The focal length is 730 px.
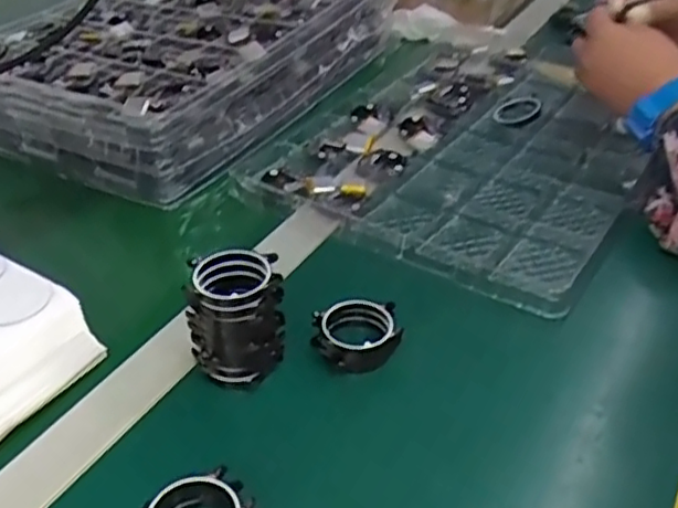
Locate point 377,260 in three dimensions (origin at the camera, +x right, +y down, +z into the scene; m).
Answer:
(0.028, 0.005, 0.540)

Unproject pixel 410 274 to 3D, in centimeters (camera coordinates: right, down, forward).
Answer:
(5.2, 1.5, 52.7)

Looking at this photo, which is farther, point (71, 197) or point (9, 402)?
point (71, 197)

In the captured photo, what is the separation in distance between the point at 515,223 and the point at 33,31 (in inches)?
20.77

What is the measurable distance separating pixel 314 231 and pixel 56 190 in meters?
0.26

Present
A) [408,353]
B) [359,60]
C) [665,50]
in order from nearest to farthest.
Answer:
[408,353]
[665,50]
[359,60]

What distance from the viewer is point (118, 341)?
0.73 m

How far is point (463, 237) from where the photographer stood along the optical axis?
22.13 inches

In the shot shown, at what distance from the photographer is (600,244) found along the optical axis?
0.56 m

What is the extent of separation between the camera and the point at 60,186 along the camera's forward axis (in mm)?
671

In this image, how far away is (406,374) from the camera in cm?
48.3

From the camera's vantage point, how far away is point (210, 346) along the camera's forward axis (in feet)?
1.41

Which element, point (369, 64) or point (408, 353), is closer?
point (408, 353)

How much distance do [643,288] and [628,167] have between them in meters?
0.14

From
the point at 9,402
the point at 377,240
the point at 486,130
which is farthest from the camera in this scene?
the point at 486,130

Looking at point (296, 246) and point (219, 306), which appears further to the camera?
point (296, 246)

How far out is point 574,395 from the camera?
1.495 ft

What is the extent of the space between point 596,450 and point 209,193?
1.327 feet

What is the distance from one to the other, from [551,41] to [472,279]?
1.576 feet

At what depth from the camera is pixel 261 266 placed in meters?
0.43

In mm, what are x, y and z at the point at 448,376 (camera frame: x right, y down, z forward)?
(73, 81, 482)

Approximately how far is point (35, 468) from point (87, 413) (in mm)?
42

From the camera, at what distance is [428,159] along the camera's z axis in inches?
26.13
